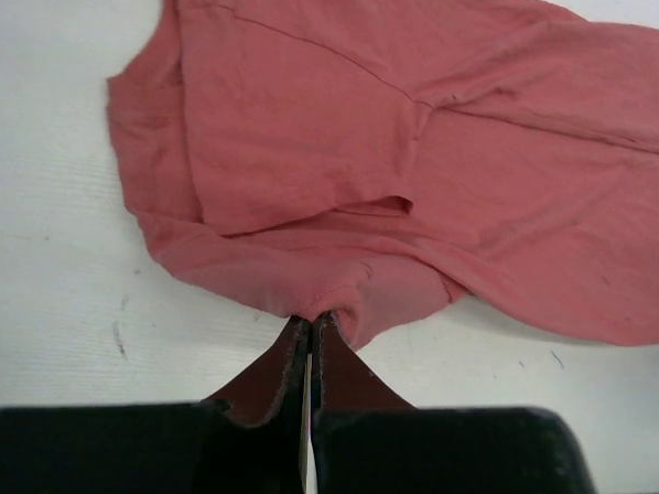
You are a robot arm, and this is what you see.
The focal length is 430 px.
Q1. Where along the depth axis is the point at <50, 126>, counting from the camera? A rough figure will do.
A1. I'd estimate 30cm.

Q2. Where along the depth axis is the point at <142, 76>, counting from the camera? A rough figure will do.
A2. I'd estimate 31cm.

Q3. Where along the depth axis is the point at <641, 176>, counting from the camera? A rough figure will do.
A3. I'd estimate 46cm.

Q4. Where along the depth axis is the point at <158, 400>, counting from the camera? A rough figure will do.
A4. I'd estimate 31cm.

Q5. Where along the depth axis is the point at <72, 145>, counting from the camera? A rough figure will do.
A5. I'd estimate 30cm.

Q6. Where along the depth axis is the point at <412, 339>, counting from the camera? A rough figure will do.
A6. I'd estimate 37cm.

